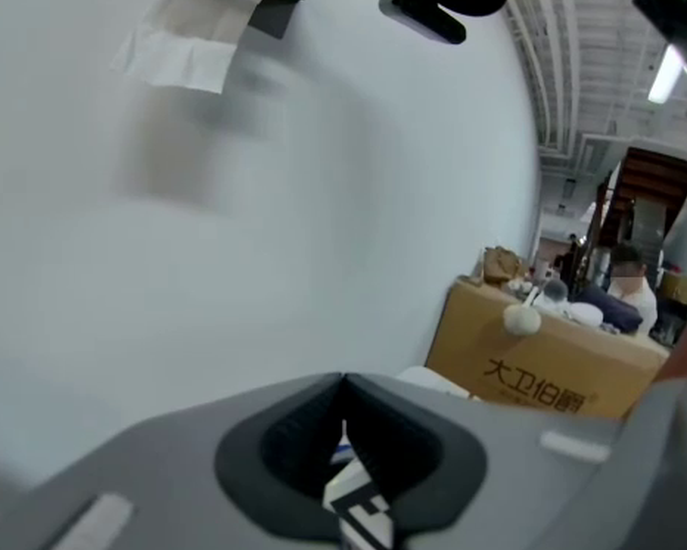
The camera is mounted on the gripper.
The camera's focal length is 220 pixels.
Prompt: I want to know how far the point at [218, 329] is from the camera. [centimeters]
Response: The depth is 27.5 centimeters.

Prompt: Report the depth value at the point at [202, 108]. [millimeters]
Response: The depth is 183 millimeters.

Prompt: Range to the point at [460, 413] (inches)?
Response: It's 2.6 inches away.

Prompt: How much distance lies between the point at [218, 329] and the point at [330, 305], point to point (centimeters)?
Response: ~19.9 centimeters

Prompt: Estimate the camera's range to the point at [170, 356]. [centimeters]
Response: 23.5 centimeters, roughly.

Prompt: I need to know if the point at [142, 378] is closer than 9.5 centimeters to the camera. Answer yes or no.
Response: No.

